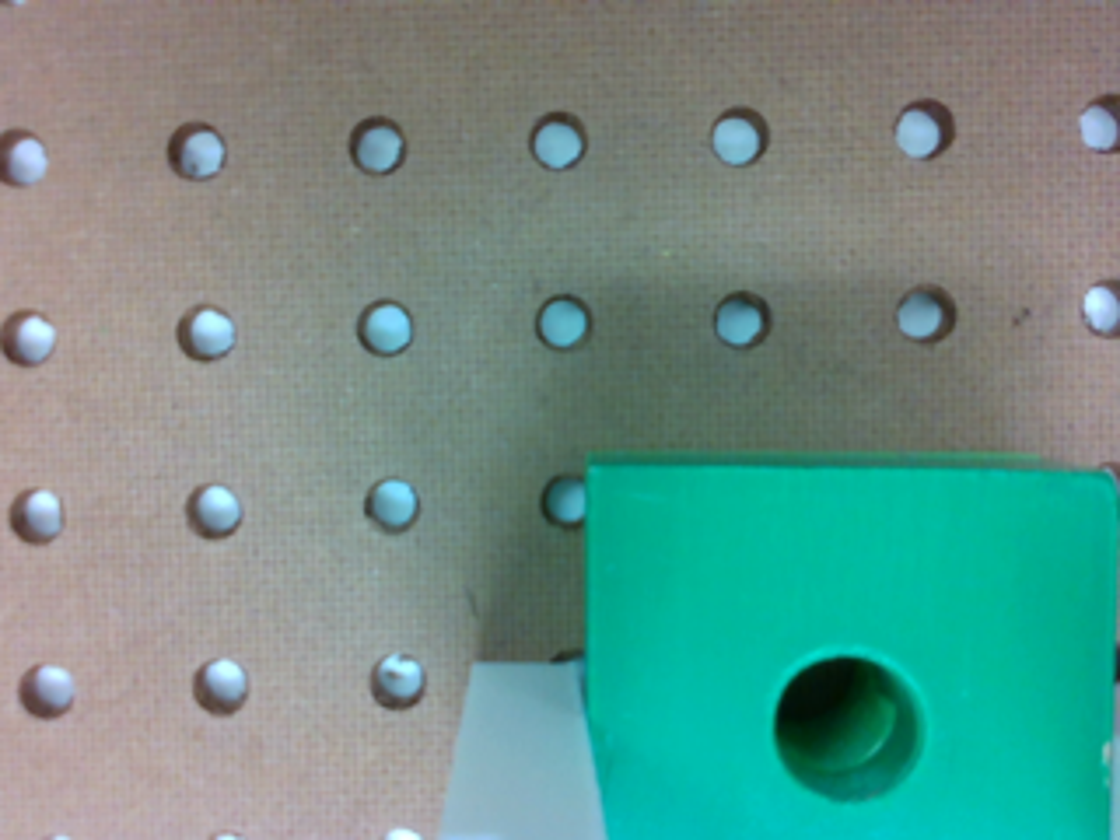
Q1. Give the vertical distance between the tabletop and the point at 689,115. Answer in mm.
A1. 0 mm

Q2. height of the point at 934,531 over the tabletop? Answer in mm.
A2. 32 mm

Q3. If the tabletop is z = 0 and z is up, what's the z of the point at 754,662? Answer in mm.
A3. 32 mm

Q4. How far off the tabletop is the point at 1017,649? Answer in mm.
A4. 31 mm

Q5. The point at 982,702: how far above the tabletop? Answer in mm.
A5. 31 mm

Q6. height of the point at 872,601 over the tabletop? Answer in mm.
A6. 32 mm

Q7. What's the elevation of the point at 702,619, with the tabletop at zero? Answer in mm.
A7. 32 mm

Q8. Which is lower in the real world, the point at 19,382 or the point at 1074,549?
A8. the point at 19,382

